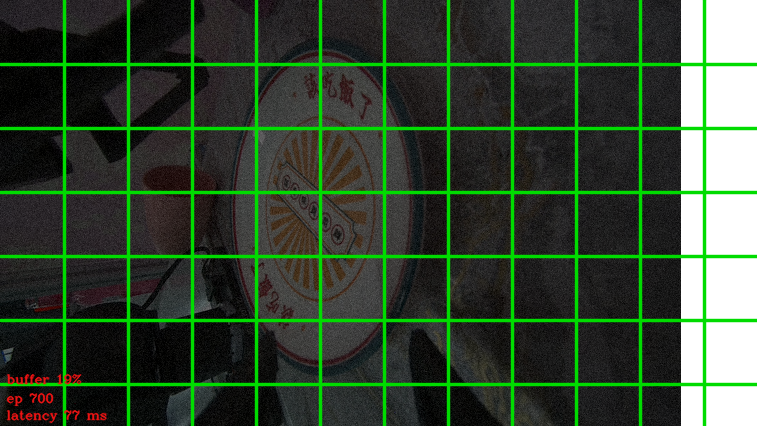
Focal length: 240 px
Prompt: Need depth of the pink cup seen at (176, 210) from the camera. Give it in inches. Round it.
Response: 11 in

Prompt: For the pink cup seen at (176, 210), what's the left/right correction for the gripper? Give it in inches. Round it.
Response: left 8 in

